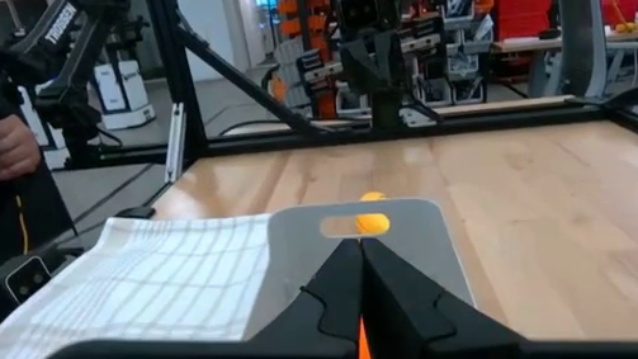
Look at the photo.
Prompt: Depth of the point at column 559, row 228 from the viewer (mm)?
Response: About 401 millimetres.

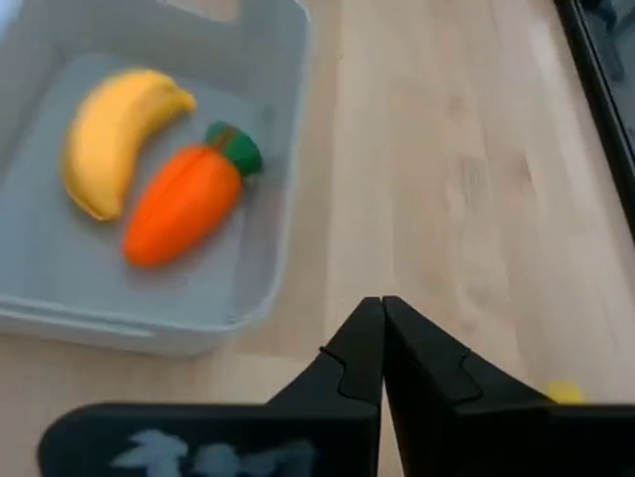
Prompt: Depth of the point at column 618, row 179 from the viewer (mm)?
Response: About 409 millimetres.

